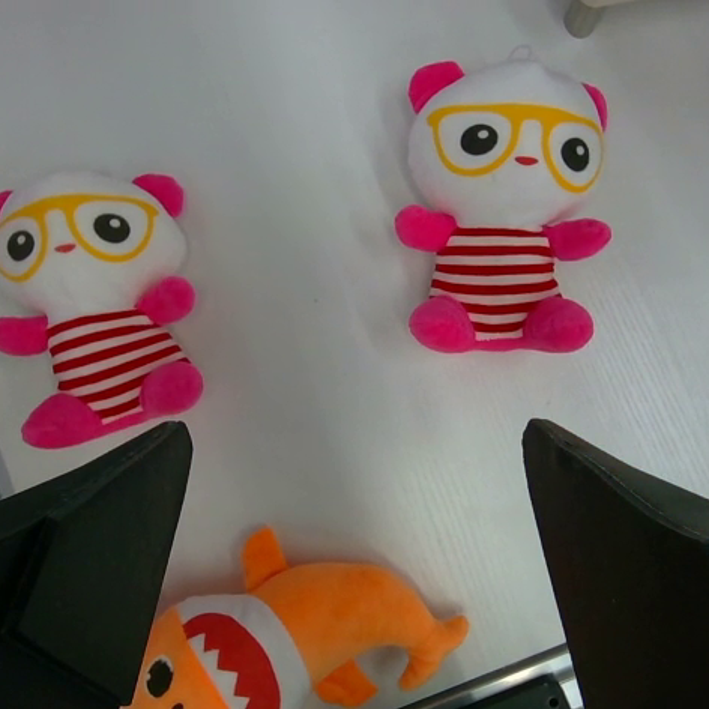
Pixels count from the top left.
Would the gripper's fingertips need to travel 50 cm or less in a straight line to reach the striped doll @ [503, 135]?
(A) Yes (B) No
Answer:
(A)
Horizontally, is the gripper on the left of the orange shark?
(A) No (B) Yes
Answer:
(A)
